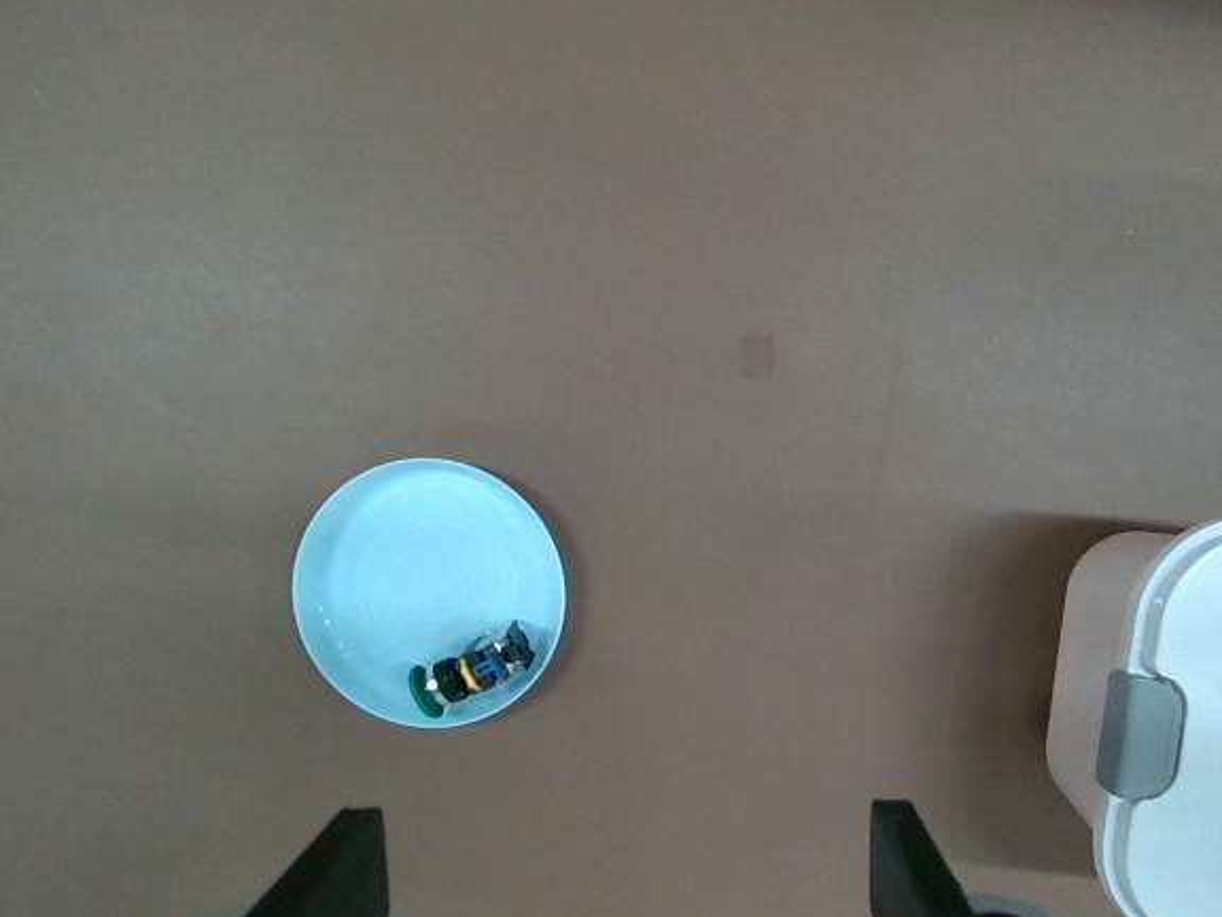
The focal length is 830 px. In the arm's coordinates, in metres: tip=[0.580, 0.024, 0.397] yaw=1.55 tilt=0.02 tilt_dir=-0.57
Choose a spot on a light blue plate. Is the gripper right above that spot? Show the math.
Light blue plate: at (421, 555)
Going straight down, the gripper lands at: (676, 540)
Gap right in the picture ≈ -0.178 m
Gap up in the picture ≈ -0.008 m
Picture right, in the arm's axes = (cos(yaw), sin(yaw)) = (cos(1.55), sin(1.55)) = (0.021, 1.000)
Picture up, in the arm's axes = (-sin(yaw), cos(yaw)) = (-1.000, 0.021)
Move = gap right · picture right + gap up · picture up = -0.178 · (0.021, 1.000) + (-0.008) · (-1.000, 0.021) = (0.004, -0.178) m
Target = tip + move = (0.580, 0.024) + (0.004, -0.178) = (0.584, -0.154) m
Length of the move = √(0.004² + (-0.178)²) = 0.178 m
Lined up (within 0.02 m)? 0.178 ≥ 0.02, so no
